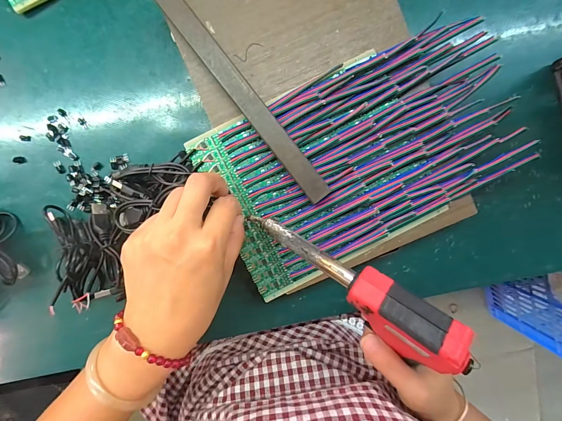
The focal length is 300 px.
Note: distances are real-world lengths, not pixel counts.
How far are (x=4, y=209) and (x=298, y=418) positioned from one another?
13.24 inches

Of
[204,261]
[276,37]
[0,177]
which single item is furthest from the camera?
[0,177]

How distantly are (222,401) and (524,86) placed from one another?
0.46 meters

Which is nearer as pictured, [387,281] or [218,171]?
[387,281]

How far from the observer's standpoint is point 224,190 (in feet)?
0.84

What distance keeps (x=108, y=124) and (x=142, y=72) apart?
0.06 meters

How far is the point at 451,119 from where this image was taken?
0.28m

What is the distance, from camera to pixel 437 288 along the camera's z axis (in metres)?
0.33

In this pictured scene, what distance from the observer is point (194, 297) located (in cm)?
20.9

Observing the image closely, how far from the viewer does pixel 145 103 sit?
0.989ft

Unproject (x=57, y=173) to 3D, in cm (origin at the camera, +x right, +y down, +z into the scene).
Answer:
(-22.2, -3.6, 30.0)

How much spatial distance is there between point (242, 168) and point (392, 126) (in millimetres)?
143

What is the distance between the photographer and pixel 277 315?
0.32 metres

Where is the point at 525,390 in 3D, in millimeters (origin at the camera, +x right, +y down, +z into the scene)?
(906, 666, 1118)

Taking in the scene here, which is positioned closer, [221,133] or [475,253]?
[221,133]

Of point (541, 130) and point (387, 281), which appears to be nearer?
point (387, 281)

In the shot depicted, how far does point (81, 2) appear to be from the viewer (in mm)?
292

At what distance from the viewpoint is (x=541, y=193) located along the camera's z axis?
0.33 metres

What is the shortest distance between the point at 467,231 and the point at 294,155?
21.3 cm

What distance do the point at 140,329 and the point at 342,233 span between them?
183 mm

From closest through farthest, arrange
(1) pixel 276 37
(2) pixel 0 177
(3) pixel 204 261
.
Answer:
(3) pixel 204 261 < (1) pixel 276 37 < (2) pixel 0 177

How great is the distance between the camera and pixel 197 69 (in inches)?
10.72

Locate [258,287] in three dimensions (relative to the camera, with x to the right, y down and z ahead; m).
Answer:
(-0.021, 0.073, 0.284)
